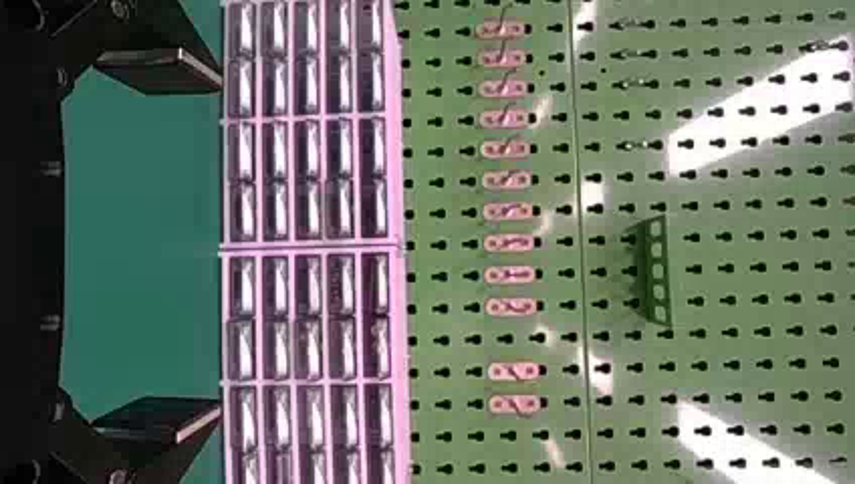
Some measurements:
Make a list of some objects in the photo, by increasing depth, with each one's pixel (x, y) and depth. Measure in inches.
pink drawer organizer: [315, 331]; 20.8 in
green pegboard: [662, 291]; 25.6 in
pink pegboard hook: [523, 406]; 26.2 in
pink pegboard hook: [517, 370]; 26.3 in
pink pegboard hook: [495, 307]; 26.7 in
pink pegboard hook: [495, 275]; 26.8 in
pink pegboard hook: [495, 243]; 26.9 in
pink pegboard hook: [511, 210]; 27.0 in
pink pegboard hook: [511, 178]; 27.2 in
pink pegboard hook: [499, 29]; 27.3 in
pink pegboard hook: [513, 148]; 27.3 in
pink pegboard hook: [509, 117]; 27.4 in
pink pegboard hook: [507, 87]; 27.5 in
pink pegboard hook: [507, 57]; 27.6 in

